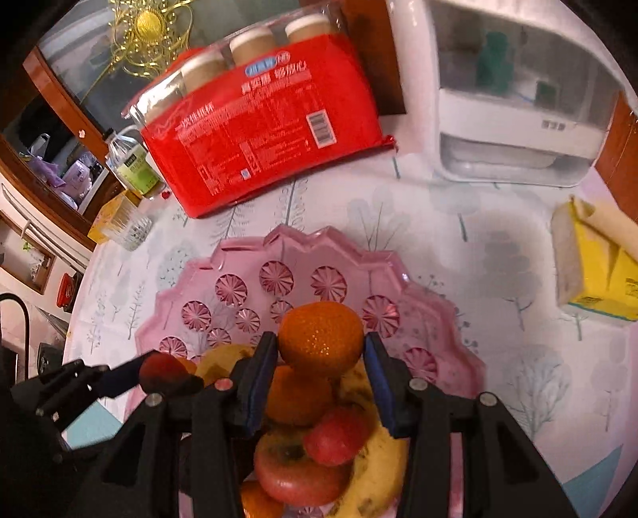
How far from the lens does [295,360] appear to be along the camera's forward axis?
0.11 metres

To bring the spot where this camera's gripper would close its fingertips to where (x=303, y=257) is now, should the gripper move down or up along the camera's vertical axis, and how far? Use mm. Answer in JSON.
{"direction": "up", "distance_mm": 49}

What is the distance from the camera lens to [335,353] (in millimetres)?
104

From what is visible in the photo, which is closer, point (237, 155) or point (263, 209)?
point (237, 155)

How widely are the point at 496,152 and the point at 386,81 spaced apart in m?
0.20

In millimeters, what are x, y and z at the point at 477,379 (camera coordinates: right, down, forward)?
(80, 54, 96)

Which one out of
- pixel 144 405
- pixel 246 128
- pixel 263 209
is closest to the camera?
pixel 144 405

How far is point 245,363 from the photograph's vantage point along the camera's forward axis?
92 mm

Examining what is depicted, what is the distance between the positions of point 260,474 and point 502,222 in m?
0.30

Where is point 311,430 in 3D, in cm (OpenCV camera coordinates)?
(-0.5, 8.3, 10.9)

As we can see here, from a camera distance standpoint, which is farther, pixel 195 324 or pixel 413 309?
pixel 195 324

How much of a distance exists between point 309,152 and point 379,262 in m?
0.18

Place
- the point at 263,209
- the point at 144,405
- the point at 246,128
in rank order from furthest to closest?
the point at 263,209 → the point at 246,128 → the point at 144,405

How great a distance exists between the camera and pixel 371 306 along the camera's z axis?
0.16 meters

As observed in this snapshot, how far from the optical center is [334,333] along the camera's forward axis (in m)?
0.11

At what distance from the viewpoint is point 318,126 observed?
0.767 feet

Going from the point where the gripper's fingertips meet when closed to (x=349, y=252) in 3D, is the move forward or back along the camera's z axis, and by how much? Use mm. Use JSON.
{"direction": "forward", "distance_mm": 26}

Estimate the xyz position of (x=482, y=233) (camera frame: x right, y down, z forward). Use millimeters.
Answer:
(159, -39, 197)

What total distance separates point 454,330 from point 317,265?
10.1 centimetres

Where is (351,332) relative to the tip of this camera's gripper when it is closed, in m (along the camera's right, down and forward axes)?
(0.013, -0.010, -0.021)

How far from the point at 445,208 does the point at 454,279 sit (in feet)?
0.26

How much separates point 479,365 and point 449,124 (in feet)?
0.61

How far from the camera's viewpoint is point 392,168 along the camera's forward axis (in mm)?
263

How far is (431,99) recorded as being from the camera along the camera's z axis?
150 mm

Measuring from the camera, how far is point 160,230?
0.36 meters

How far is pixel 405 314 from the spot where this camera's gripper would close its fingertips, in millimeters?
53
